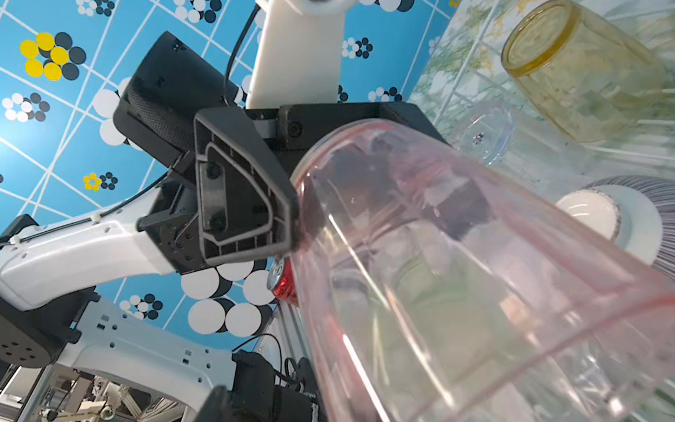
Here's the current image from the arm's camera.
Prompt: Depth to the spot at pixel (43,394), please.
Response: approximately 832 millimeters

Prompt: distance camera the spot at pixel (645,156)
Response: approximately 327 millimeters

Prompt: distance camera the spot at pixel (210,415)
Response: approximately 82 millimeters

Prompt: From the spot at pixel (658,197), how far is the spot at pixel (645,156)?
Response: approximately 96 millimeters

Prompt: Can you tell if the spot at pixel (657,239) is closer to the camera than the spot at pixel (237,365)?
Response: yes

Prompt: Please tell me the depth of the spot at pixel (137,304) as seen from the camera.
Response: approximately 767 millimeters

